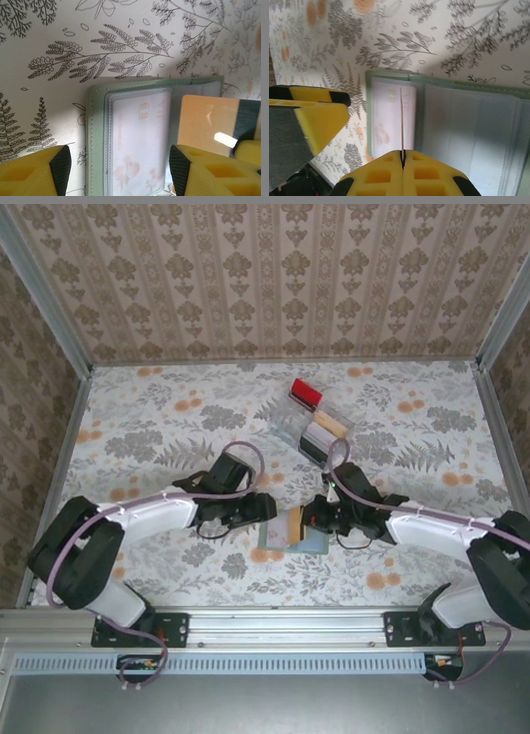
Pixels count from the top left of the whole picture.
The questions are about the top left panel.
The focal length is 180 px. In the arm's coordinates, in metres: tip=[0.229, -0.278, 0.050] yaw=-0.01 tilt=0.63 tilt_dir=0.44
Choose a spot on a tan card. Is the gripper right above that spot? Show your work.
Tan card: pixel (206, 124)
Going straight down, the gripper lands at: (94, 132)
Gap right in the picture: about 0.072 m
Gap up in the picture: about 0.001 m
Picture right, in the arm's axes = (cos(yaw), sin(yaw)) = (cos(-0.01), sin(-0.01)) = (1.000, -0.010)
Picture up, in the arm's axes = (-sin(yaw), cos(yaw)) = (0.010, 1.000)
Move = gap right * picture right + gap up * picture up = 0.072 * (1.000, -0.010) + 0.001 * (0.010, 1.000) = (0.072, 0.000) m
Target = tip + move = (0.229, -0.278) + (0.072, 0.000) = (0.301, -0.278) m
Distance to move = sqrt(0.072^2 + 0.000^2) = 0.072 m
Lined up (within 0.02 m)? 0.072 >= 0.02, so no
